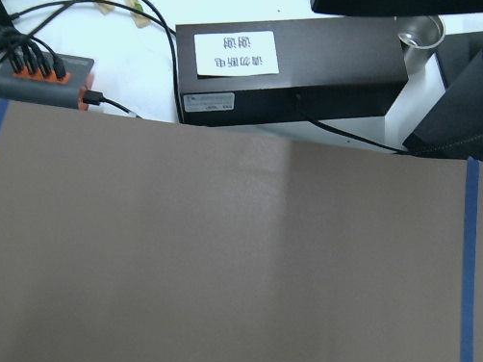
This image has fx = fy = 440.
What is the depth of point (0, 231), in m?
0.348
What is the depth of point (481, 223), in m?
0.363
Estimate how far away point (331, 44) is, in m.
0.452
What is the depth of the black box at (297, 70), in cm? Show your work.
True size ~ 22.4 cm
Opposite edges: (179, 76), (404, 65)
Size in pixels = sqrt((404 - 179)**2 + (76 - 65)**2) = 225 px
Depth = focal length * true size / size in pixels = 440 * 22.4 / 225 = 43.8 cm
